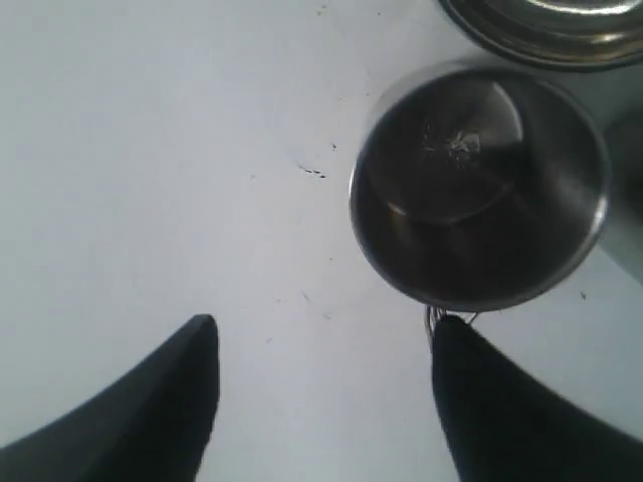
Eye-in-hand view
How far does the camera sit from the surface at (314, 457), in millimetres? 300 mm
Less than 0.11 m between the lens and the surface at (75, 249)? no
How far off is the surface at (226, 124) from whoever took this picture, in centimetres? 24.6 cm
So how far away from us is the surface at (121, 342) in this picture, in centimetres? 28.8 cm
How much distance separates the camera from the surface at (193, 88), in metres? 0.242 m
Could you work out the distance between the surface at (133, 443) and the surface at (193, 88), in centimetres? 20.0 cm
